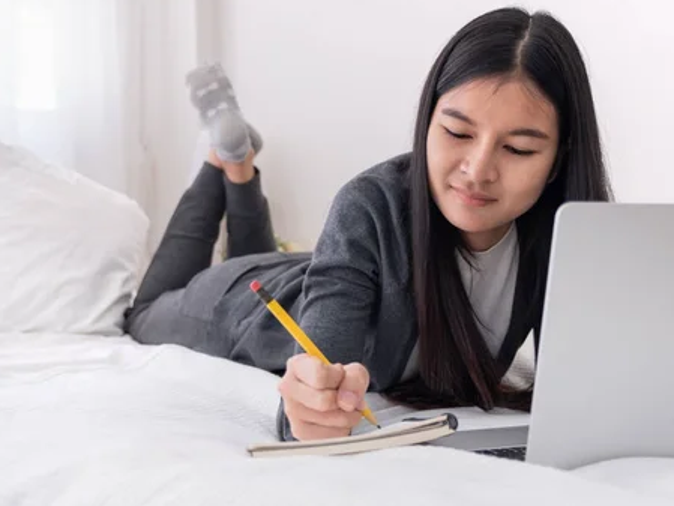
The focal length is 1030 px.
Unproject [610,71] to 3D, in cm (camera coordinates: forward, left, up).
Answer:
(202, -54, 36)

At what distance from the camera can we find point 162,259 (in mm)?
2005

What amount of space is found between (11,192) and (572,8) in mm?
1143

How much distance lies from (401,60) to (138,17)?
0.74 metres

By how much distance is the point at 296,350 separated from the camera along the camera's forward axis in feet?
4.26

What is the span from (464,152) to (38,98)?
1631 mm

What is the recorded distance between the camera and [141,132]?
275cm

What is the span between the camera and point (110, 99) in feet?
8.51

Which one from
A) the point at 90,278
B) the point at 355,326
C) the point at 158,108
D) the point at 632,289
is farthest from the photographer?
the point at 158,108

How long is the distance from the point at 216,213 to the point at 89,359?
678 millimetres

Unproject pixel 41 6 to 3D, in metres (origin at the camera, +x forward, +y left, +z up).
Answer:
(2.44, 0.70, 0.58)

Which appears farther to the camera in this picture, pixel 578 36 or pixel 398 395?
pixel 578 36

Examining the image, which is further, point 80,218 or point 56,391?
point 80,218

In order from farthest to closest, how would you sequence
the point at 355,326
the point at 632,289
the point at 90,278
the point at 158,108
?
the point at 158,108, the point at 90,278, the point at 355,326, the point at 632,289

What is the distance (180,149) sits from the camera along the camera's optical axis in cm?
281

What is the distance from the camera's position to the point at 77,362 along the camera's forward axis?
4.76 feet

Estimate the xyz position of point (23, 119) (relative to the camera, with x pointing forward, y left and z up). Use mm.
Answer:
(2413, 736, 313)

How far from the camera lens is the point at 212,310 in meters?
1.69

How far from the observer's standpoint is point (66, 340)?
1.66 metres

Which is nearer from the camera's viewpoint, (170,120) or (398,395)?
(398,395)

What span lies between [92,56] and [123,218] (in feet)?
2.53

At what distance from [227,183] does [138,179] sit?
28.3 inches

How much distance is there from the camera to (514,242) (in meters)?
1.25
